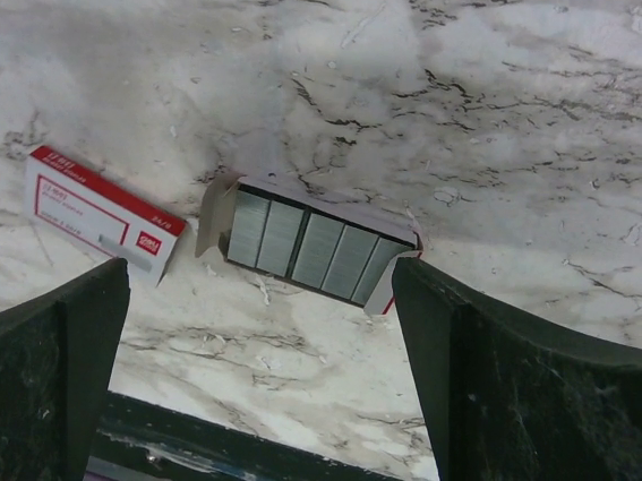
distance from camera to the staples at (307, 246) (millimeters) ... 168
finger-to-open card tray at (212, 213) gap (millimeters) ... 40
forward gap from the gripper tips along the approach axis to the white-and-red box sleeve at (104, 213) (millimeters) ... 37
